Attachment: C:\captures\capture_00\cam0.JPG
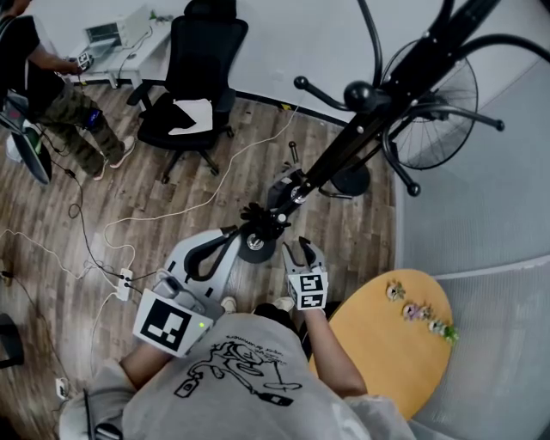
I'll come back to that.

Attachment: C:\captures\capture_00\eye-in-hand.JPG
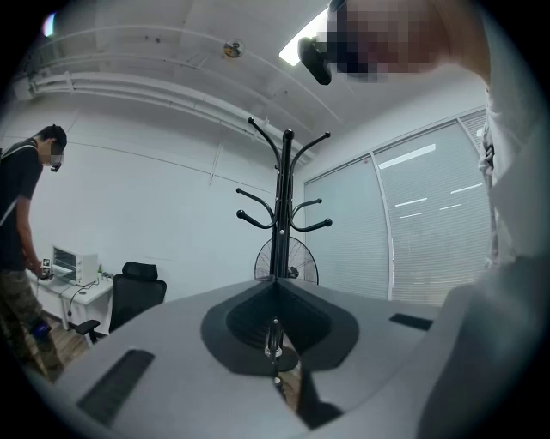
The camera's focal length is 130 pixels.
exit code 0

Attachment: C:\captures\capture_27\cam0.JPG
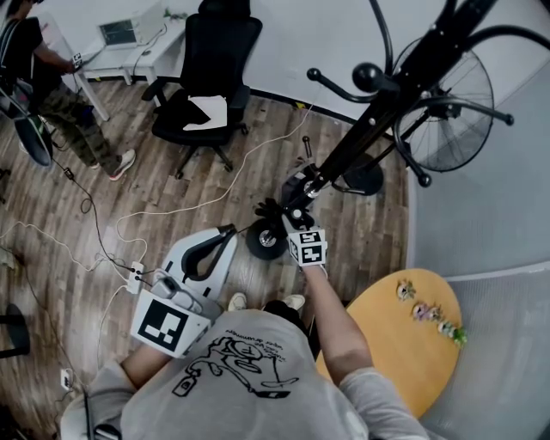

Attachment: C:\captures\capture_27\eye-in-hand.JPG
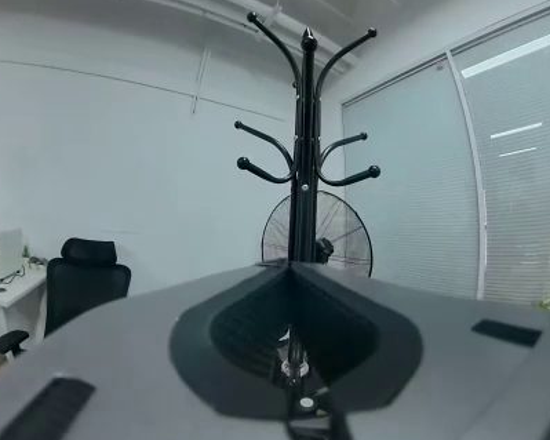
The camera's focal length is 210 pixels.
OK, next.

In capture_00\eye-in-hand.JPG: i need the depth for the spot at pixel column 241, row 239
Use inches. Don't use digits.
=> sixty-two inches
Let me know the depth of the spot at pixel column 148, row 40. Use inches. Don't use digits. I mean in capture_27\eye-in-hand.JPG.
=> forty-five inches
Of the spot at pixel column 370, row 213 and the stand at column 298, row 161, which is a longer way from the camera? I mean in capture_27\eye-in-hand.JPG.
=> the spot at pixel column 370, row 213
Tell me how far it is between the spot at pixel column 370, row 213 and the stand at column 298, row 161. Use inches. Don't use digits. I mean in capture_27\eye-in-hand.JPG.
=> fifty-five inches
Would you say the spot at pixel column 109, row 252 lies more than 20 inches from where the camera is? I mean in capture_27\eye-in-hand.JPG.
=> yes
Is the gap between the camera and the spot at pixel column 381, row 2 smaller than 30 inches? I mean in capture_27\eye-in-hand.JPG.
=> no
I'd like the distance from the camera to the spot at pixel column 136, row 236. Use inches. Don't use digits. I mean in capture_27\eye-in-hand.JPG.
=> fifty-one inches
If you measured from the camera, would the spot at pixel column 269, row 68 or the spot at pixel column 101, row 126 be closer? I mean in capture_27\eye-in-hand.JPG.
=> the spot at pixel column 101, row 126
